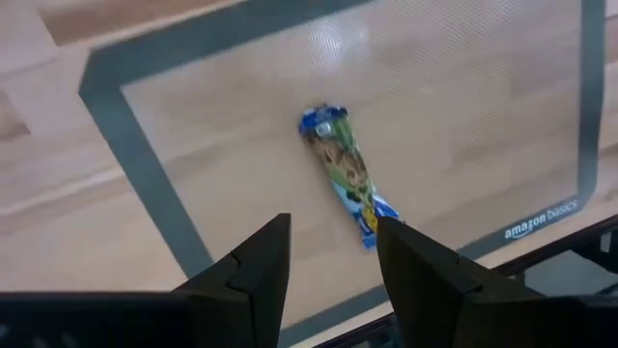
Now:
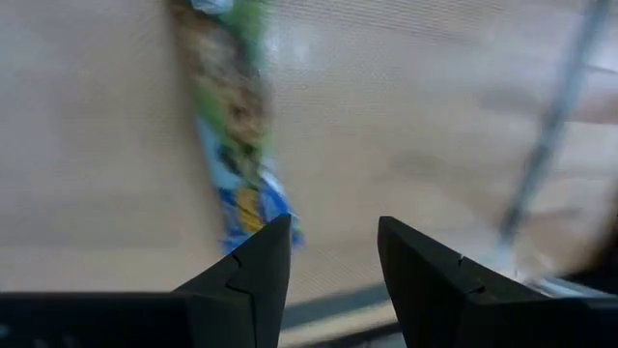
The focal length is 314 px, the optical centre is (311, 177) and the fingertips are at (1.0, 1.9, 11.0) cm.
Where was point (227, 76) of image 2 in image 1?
[342, 159]
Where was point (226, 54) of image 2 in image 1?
[339, 150]
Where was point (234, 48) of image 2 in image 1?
[342, 146]
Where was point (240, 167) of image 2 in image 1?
[360, 198]
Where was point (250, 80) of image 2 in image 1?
[354, 156]
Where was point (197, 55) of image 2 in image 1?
[325, 154]
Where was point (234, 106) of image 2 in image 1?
[349, 171]
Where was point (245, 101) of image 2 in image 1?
[354, 168]
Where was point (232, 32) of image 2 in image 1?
[339, 139]
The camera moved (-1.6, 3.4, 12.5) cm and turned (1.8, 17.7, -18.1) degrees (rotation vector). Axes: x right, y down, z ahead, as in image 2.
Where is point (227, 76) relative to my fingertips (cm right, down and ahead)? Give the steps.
Same point in image 1: (342, 159)
Lens distortion: small
Without the rotation = (342, 159) rotated by (-1.8, -17.7, 18.1) degrees = (248, 164)
Shift in y = 164 - 76 = 88 px
Pixels from centre = 164 - 177 = -13 px
Depth = (focal length * move down - pixels from centre * move ahead) / shift = (314 * 3.4 - (-13) * 12.5) / 88 = (1067.6 - (-162.5)) / 88 = 1230.1 / 88 = 14.0 cm
Right of the camera = (x - centre x) * depth / focal length = (227 - 311) * 14.0 / 314 = -3.7 cm
Down from the camera = (y - centre y) * depth / focal length = (76 - 177) * 14.0 / 314 = -4.5 cm
Offset = (right, down, depth) - fingertips = (-3.7, -4.5, 14.0) - (1.0, 1.9, 11.0) = (-4.7, -6.4, 3.0) cm
If I closed now, would that point be between the fingertips? no
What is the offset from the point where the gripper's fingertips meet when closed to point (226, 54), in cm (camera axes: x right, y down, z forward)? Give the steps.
Same point in image 1: (339, 150)
Lens distortion: small
Without the rotation = (339, 150) rotated by (-1.8, -17.7, 18.1) degrees = (248, 154)
Shift in y = 154 - 54 = 100 px
Pixels from centre = 154 - 177 = -23 px
Depth = (focal length * move down - pixels from centre * move ahead) / shift = (314 * 3.4 - (-23) * 12.5) / 100 = (1067.6 - (-287.5)) / 100 = 1355.1 / 100 = 13.6 cm
Right of the camera = (x - centre x) * depth / focal length = (226 - 311) * 13.6 / 314 = -3.7 cm
Down from the camera = (y - centre y) * depth / focal length = (54 - 177) * 13.6 / 314 = -5.3 cm
Offset = (right, down, depth) - fingertips = (-3.7, -5.3, 13.6) - (1.0, 1.9, 11.0) = (-4.7, -7.2, 2.6) cm
If I closed now, would that point be between the fingertips? no
